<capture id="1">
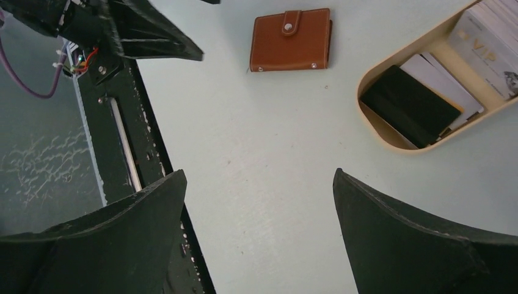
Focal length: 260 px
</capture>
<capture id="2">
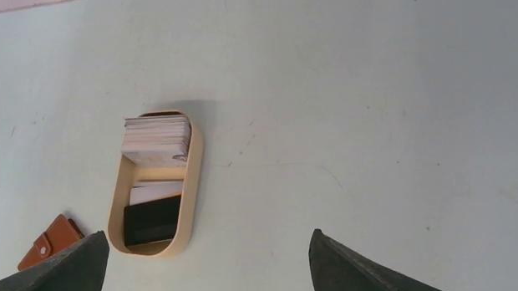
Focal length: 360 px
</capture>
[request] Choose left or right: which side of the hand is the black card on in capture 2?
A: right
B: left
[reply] B
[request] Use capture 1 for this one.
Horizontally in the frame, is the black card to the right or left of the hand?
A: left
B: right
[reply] B
